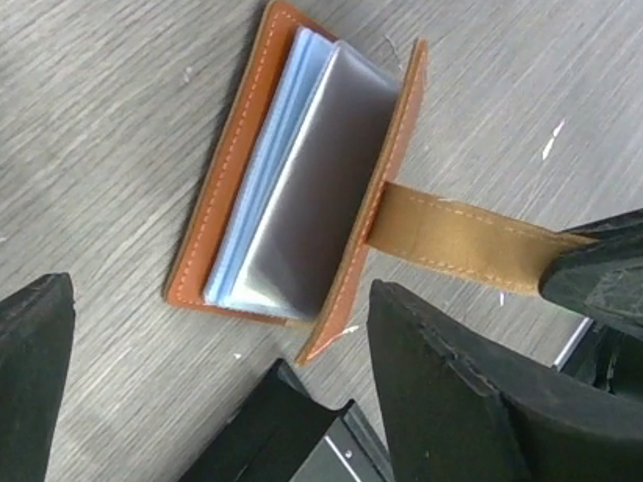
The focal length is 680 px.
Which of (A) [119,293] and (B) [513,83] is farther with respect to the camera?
(B) [513,83]

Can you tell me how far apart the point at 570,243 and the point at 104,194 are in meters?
0.129

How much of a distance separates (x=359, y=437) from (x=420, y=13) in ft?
0.537

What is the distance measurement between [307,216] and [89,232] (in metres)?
0.079

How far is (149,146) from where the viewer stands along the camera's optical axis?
19.6 centimetres

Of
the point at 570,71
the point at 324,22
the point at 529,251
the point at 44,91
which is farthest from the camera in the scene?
the point at 570,71

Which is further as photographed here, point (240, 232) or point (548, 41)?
point (548, 41)

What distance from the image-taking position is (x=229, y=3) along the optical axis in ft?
0.667

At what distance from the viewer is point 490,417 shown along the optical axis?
8.5 centimetres

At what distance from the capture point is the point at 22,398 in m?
0.110

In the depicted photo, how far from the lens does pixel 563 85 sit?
1.222 feet

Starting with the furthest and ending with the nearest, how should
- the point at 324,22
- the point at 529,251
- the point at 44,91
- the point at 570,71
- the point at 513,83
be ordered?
the point at 570,71 > the point at 513,83 > the point at 324,22 > the point at 529,251 > the point at 44,91

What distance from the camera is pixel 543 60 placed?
1.149ft

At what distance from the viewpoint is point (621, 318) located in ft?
0.632

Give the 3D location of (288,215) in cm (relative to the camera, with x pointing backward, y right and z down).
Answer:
(-23.4, -1.2, -0.9)

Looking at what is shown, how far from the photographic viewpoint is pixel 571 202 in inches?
16.39

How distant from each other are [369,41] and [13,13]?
0.136 meters

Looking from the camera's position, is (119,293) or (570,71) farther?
(570,71)

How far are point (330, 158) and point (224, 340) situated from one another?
0.074m

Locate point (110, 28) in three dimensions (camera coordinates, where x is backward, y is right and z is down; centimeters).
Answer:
(-17.6, -5.8, -5.8)

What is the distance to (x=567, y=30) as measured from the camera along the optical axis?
1.179 ft

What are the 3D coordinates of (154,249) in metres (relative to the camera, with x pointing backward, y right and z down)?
(-0.207, -0.053, 0.003)

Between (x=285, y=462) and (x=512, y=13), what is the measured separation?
0.223 metres
